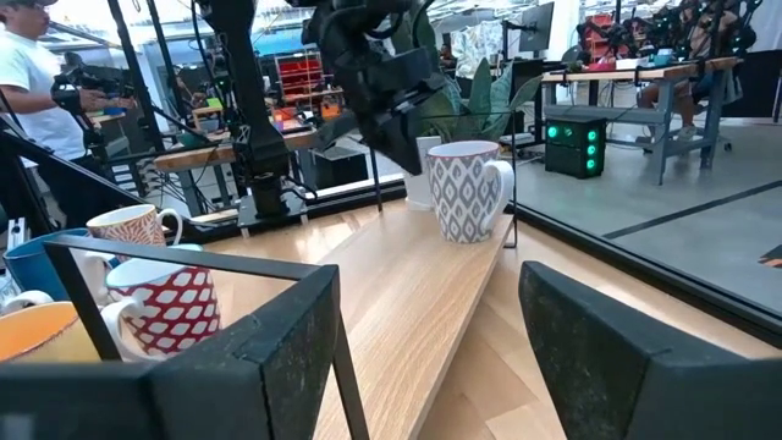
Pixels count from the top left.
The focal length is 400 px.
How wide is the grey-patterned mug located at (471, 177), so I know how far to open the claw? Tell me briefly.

Side to side, the width of the grey-patterned mug located at (471, 177) is about 8.9 cm.

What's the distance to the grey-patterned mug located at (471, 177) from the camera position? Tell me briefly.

From the lens, the grey-patterned mug located at (471, 177) is about 41.8 cm away.

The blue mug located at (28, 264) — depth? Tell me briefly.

The blue mug located at (28, 264) has a depth from the camera of 46.3 cm.

